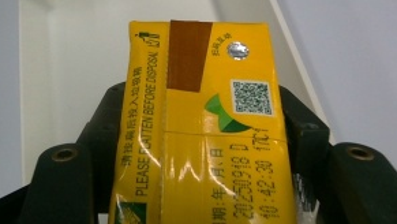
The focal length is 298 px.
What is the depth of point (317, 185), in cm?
7.9
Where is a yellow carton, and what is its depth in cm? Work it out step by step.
Location: (199, 137)
Edges: (119, 140), (287, 140)
Apparent size = 287 - 119 = 168 px
Actual size ~ 4.3 cm
Distance = focal length * actual size / apparent size = 298 * 4.3 / 168 = 7.6 cm
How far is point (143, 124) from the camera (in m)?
0.077
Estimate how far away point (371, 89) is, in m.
0.273
